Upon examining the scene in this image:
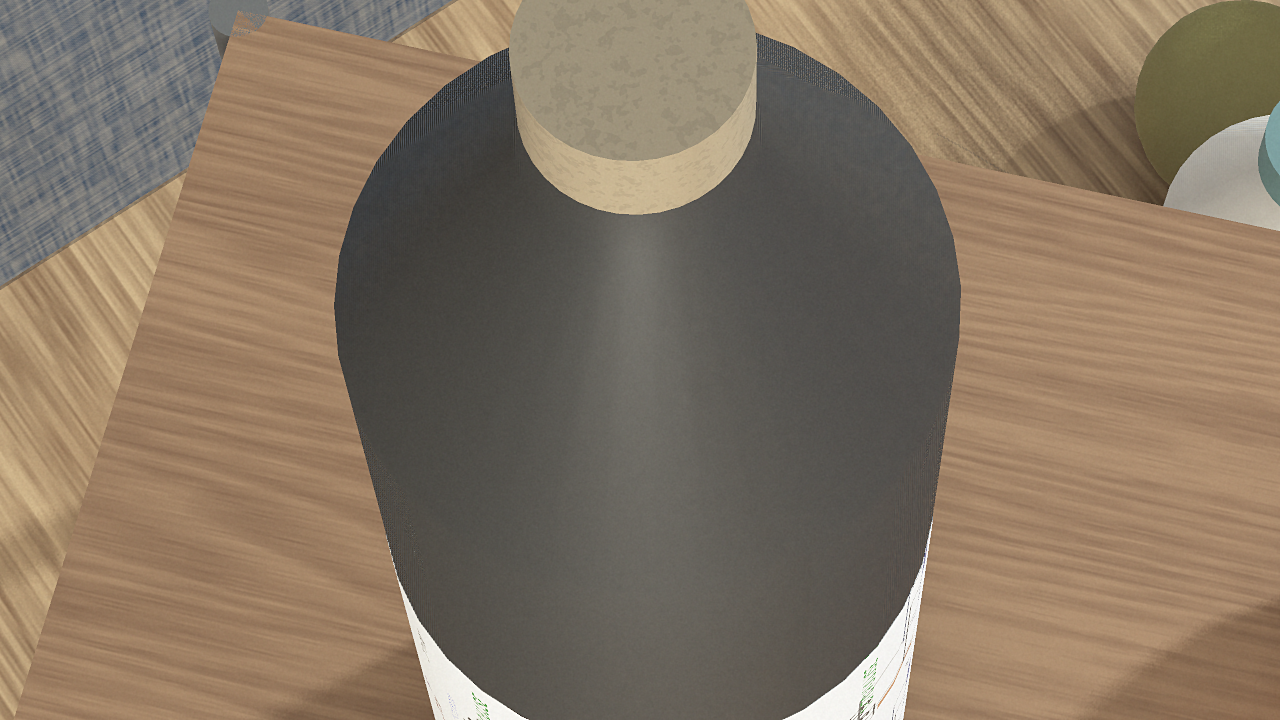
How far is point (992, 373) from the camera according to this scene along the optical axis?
770 millimetres

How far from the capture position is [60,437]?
3.395 feet

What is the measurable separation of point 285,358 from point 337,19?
58.9 cm

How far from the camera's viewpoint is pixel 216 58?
1.317 metres

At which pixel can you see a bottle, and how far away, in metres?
[653,374], 0.485 metres

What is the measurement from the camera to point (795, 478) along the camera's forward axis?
0.503m

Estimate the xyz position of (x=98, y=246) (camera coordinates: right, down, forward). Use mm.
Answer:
(-152, -32, 1056)

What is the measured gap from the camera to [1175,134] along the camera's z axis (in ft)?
3.322

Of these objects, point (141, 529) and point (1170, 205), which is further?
point (1170, 205)

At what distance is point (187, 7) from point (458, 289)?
800mm

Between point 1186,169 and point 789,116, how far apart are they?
0.440 metres

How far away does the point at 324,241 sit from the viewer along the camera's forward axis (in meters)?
0.784

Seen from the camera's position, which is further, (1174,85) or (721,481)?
(1174,85)

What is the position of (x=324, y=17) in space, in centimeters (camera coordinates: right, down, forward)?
(-11.3, -12.3, 134.3)

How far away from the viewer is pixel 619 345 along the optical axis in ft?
1.580

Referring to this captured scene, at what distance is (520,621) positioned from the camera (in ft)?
1.757

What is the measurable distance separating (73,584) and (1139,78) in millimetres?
390
